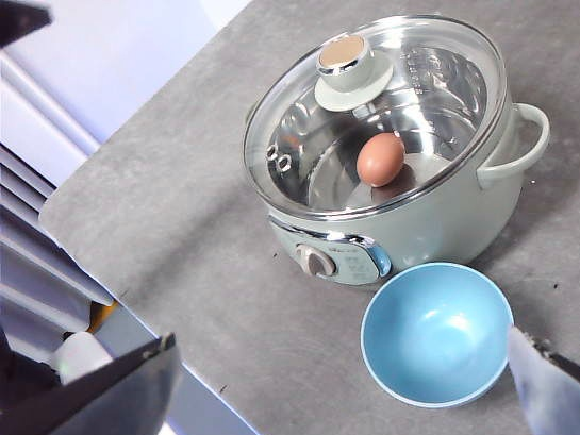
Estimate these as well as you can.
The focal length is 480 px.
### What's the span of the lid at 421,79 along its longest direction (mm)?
228 mm

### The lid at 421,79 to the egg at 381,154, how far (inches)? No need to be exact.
3 in

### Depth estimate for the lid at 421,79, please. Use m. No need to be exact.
0.45 m

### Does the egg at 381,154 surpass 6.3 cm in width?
no

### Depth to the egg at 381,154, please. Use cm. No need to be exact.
45 cm

